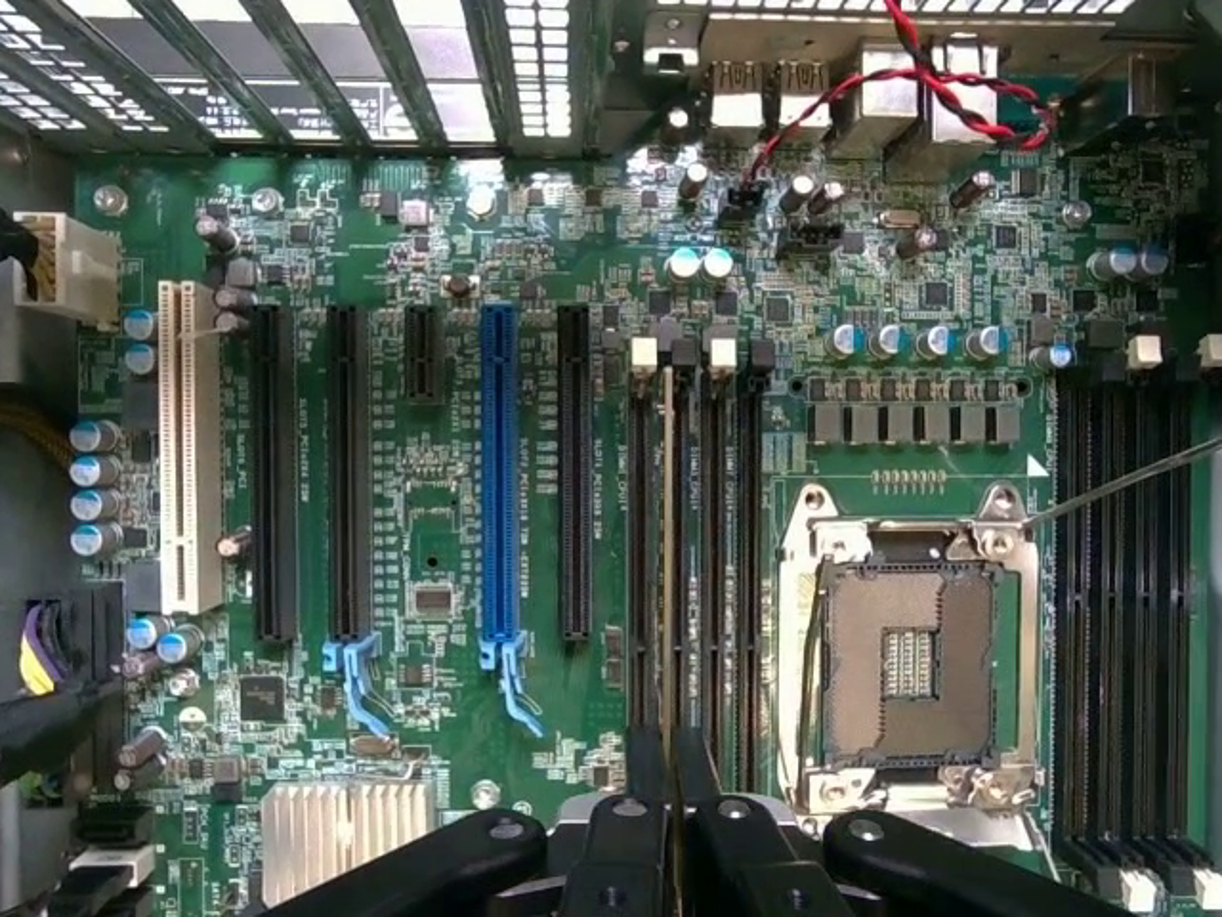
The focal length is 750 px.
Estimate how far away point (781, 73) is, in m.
0.195
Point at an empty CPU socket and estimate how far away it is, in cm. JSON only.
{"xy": [915, 660], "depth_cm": 21.5}
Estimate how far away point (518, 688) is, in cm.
19.9
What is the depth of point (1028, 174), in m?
0.215
